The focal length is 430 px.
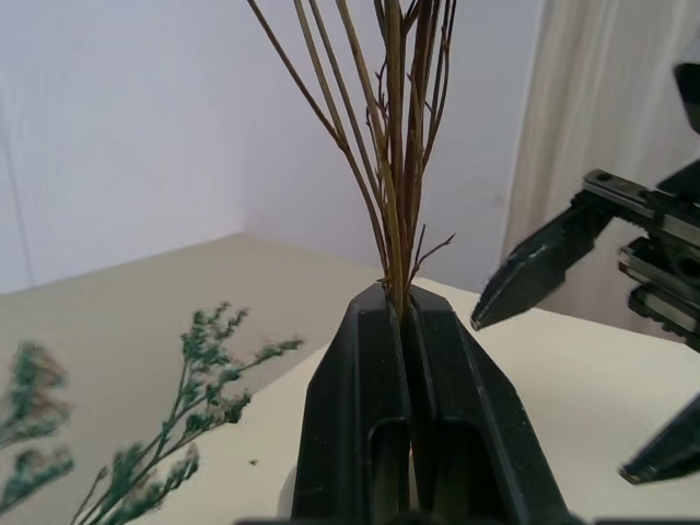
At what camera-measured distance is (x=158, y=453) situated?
31.0 cm

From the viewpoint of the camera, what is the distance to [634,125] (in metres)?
1.038

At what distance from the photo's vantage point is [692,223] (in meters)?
0.141

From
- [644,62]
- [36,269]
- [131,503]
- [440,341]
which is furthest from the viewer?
[644,62]

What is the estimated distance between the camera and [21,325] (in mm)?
467

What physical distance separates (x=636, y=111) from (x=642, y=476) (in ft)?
3.886

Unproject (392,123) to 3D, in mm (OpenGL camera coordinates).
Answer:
(7, 25, -76)

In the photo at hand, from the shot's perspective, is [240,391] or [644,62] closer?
[240,391]

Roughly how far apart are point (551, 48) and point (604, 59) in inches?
5.16

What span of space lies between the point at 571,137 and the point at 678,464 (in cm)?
119.2

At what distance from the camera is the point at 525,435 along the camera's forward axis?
64 mm

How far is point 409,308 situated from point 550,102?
1.259m

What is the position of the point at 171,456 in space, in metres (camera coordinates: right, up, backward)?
(-0.129, -0.139, -0.308)

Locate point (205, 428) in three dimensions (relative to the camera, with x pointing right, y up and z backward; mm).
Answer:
(-115, -131, -340)

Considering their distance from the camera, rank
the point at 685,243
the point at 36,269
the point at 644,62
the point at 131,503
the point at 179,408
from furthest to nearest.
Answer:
the point at 644,62
the point at 36,269
the point at 179,408
the point at 131,503
the point at 685,243

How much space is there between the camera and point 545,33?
110.6cm

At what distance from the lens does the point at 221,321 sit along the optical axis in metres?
0.505

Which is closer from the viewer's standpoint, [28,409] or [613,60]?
[28,409]

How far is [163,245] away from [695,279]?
0.708 meters

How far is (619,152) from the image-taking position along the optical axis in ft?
3.503

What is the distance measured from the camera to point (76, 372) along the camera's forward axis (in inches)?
15.41

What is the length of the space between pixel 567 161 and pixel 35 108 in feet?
3.783

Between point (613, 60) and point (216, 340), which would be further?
point (613, 60)
